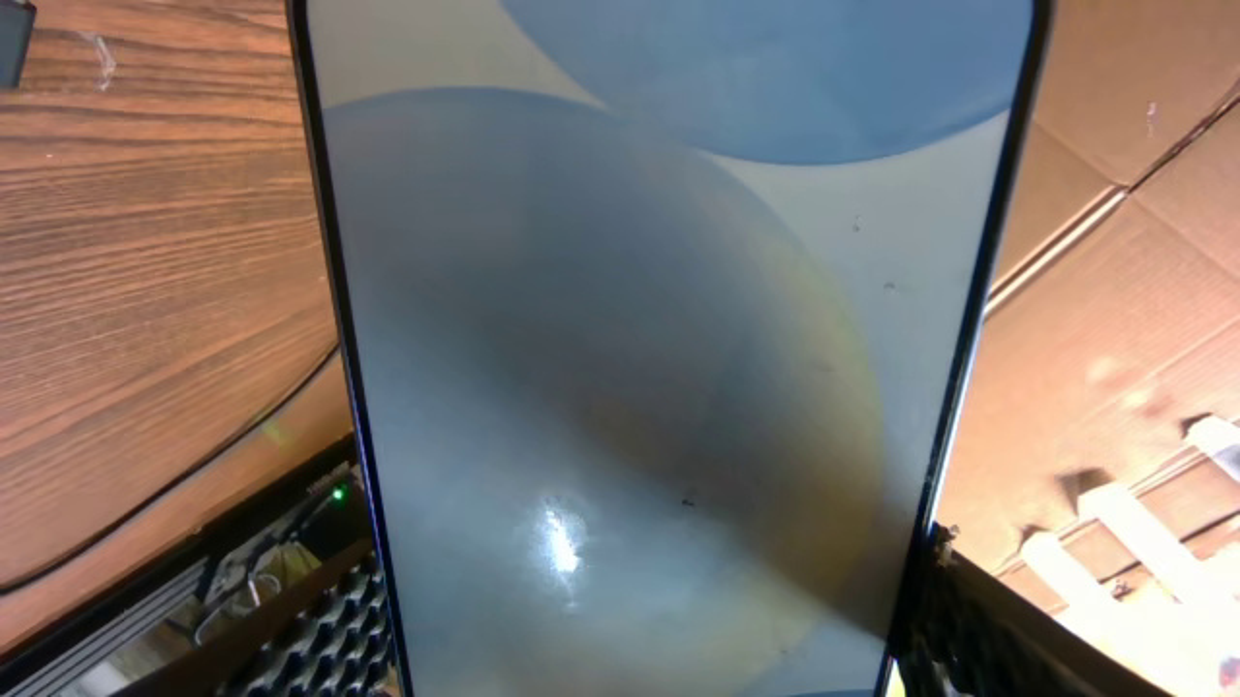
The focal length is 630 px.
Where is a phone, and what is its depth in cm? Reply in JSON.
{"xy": [665, 192], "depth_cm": 6.8}
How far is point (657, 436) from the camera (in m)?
0.080
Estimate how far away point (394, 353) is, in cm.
7.6
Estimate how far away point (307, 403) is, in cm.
43.1
